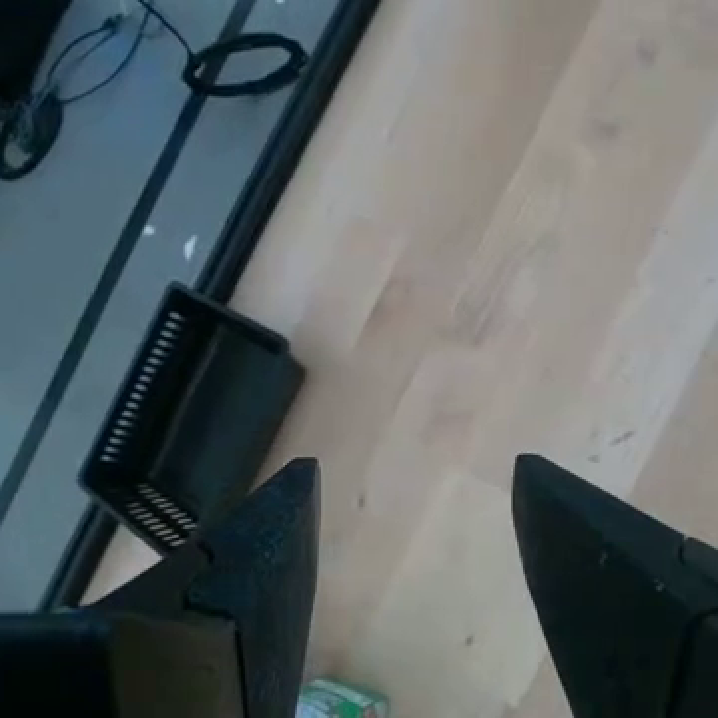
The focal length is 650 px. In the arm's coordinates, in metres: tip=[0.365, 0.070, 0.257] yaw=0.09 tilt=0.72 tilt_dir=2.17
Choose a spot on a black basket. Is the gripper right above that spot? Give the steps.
Black basket: pixel (212, 381)
Spot straight below the gripper: (572, 520)
Offset right in the image: about -0.240 m
Offset up in the image: about 0.103 m
Image right, in the arm's axes = (cos(yaw), sin(yaw)) = (cos(0.09), sin(0.09)) = (0.996, 0.090)
Image up, in the arm's axes = (-sin(yaw), cos(yaw)) = (-0.090, 0.996)
Move = offset right * image right + offset up * image up = -0.240 * (0.996, 0.090) + 0.103 * (-0.090, 0.996) = (-0.248, 0.081) m
Target = tip + move = (0.365, 0.070) + (-0.248, 0.081) = (0.117, 0.151) m
Length of the move = sqrt((-0.248)^2 + 0.081^2) = 0.261 m
Lined up (within 0.02 m)? 0.261 >= 0.02, so no
